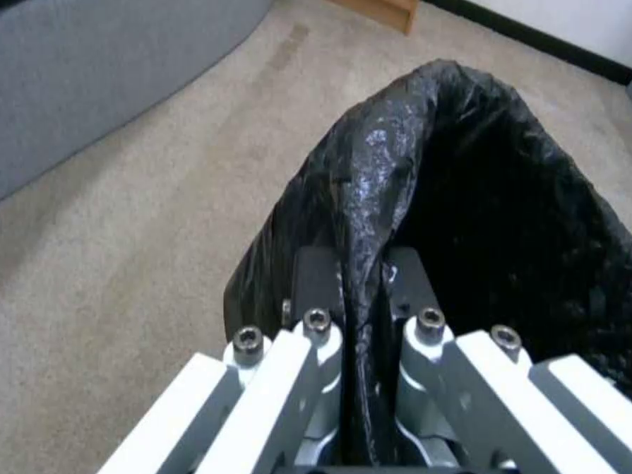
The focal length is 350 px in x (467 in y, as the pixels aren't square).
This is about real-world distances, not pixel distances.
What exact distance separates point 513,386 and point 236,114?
0.686 metres

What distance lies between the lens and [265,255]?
0.498 ft

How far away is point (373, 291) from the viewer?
0.309 feet

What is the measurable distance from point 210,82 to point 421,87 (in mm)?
674

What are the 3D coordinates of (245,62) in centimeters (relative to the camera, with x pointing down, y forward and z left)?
(-30.1, 79.7, 16.1)

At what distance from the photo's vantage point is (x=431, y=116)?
5.33 inches

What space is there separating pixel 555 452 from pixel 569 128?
1.194 m

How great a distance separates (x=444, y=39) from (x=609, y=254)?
110.2 cm

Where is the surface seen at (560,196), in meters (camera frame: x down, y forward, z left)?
(-0.017, 0.192, -0.138)

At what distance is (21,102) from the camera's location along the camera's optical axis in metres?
0.440

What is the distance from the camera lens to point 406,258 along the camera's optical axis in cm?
10.4

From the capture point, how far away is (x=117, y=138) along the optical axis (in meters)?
0.580

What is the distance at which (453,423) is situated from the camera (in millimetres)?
71

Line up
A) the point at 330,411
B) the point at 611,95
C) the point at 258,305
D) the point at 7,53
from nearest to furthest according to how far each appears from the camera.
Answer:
the point at 330,411
the point at 258,305
the point at 7,53
the point at 611,95

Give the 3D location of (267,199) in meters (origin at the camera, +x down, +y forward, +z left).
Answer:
(-0.047, 0.576, 0.080)

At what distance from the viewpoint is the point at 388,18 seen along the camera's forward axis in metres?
1.096

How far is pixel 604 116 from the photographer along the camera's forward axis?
1.080 meters

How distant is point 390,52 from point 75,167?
2.668ft

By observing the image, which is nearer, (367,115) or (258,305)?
(367,115)

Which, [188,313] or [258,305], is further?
[188,313]

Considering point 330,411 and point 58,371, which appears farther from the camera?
point 58,371

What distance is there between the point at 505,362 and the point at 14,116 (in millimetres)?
575

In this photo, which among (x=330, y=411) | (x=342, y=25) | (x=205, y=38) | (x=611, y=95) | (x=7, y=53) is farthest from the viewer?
(x=611, y=95)
